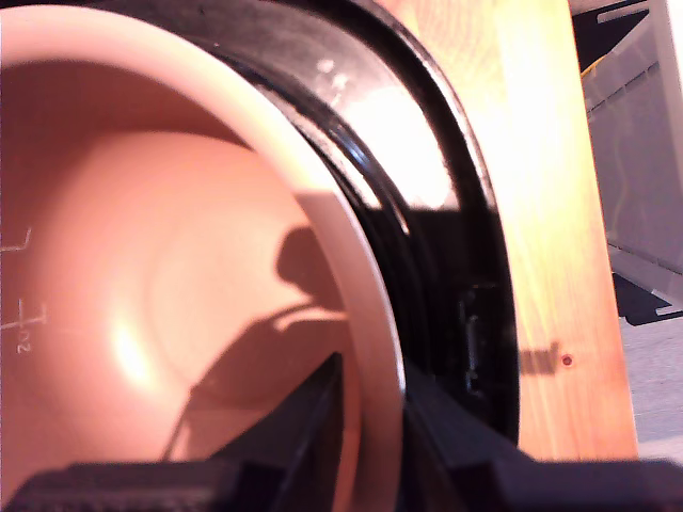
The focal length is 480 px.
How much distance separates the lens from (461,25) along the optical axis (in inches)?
12.06

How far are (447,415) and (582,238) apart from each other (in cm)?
25.2

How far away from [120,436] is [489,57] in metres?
0.29

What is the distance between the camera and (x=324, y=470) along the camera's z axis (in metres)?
0.10

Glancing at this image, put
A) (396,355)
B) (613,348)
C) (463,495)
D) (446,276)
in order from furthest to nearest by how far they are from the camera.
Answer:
(613,348) > (446,276) > (396,355) > (463,495)

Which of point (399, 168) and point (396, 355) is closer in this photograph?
point (396, 355)

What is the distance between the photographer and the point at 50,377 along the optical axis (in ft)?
0.51

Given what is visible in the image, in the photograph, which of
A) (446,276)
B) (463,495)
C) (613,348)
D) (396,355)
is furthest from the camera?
(613,348)

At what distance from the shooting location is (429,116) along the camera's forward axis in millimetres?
135

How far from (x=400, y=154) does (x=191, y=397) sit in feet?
0.36

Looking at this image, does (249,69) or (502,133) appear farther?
(502,133)

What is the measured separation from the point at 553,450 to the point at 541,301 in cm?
9.7

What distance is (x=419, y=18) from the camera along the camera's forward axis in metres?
0.31

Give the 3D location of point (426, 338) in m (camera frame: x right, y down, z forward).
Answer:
(0.023, 0.024, 0.138)

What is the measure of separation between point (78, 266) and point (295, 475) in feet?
0.38

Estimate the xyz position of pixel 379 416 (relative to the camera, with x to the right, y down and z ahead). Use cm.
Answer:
(0.7, 3.3, 9.8)

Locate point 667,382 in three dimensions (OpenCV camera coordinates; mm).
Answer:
(638, 255, 961)

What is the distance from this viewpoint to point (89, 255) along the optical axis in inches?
6.22

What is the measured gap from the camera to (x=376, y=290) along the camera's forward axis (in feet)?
0.31

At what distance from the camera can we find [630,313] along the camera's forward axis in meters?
0.86

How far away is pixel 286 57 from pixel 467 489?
0.12 metres

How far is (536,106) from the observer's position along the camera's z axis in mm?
304
